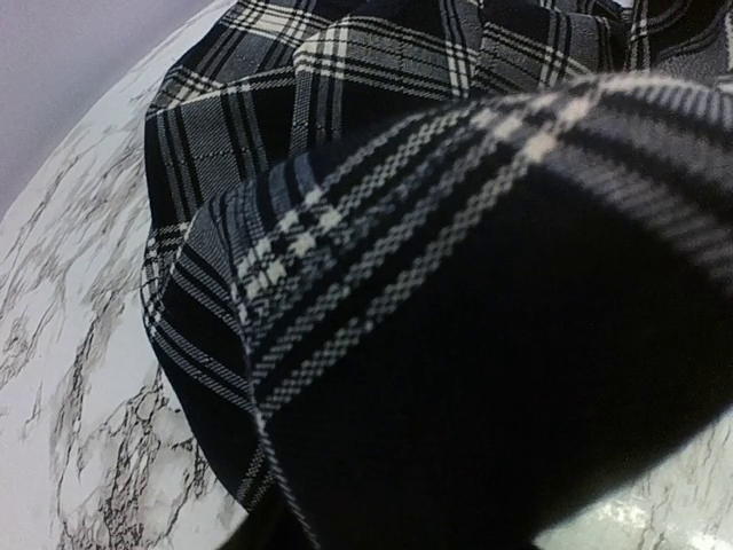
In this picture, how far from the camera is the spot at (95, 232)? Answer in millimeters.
185

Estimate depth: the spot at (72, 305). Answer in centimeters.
16.5

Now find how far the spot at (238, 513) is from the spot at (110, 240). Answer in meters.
0.158

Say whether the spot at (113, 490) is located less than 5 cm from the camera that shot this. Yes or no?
no

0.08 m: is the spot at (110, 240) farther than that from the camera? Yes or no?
yes

